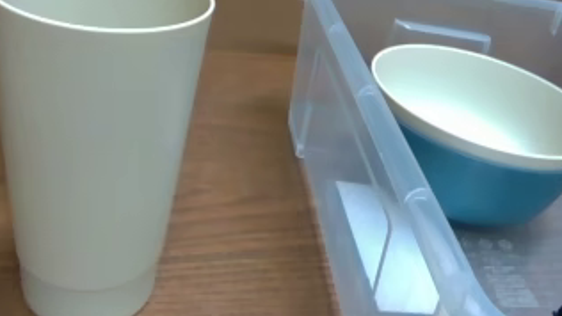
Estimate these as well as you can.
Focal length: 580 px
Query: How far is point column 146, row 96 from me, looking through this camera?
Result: 8.5 inches
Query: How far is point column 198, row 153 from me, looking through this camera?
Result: 17.3 inches
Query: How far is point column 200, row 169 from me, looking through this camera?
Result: 16.6 inches
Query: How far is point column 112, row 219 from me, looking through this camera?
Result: 9.8 inches
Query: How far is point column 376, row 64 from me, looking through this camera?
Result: 15.9 inches
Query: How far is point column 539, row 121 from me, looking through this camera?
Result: 17.9 inches
